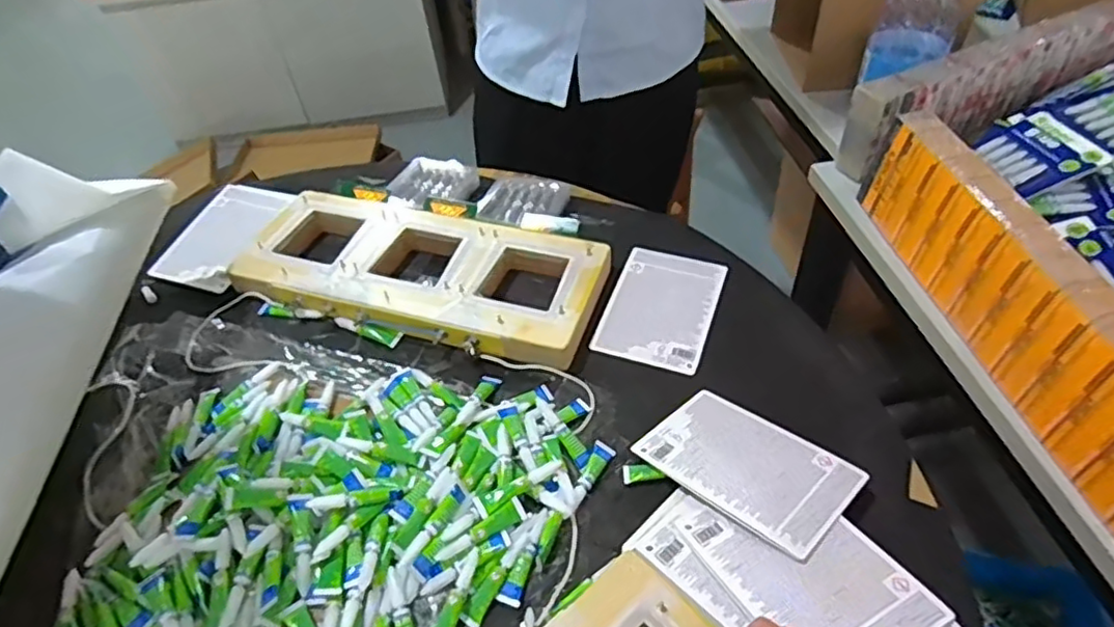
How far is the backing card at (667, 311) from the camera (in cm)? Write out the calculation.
Endpoints: (676, 254), (641, 363)
Real span: about 12.9 cm
Span in pixels = sqrt((676 - 641)^2 + (363 - 254)^2) = 114 px
Focal length: about 660 px
Distance from the camera = focal length * real span / span in pixels = 660 * 12.9 / 114 = 74.7 cm
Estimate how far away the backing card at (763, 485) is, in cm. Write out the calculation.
Endpoints: (665, 417), (836, 522)
Real span: about 17.6 cm
Span in pixels = sqrt((836 - 665)^2 + (522 - 417)^2) = 201 px
Distance from the camera = focal length * real span / span in pixels = 660 * 17.6 / 201 = 57.8 cm
